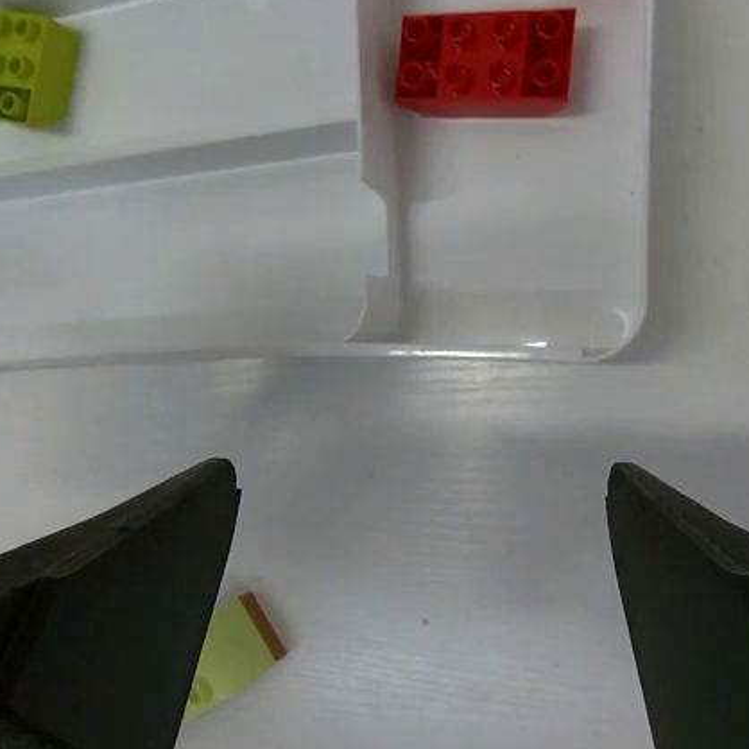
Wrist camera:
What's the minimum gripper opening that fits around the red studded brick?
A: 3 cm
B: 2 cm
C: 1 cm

A

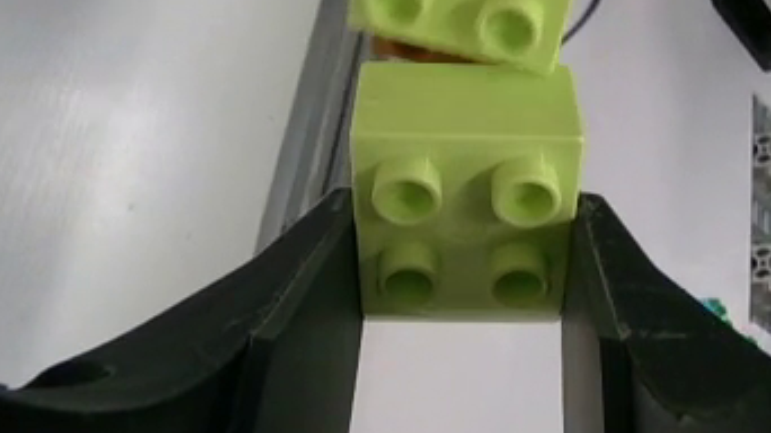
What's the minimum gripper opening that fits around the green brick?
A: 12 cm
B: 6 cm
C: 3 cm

C

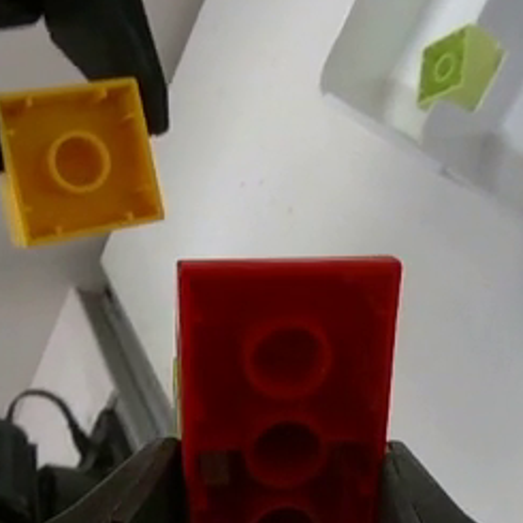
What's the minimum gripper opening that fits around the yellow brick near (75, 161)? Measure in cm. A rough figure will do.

3 cm.

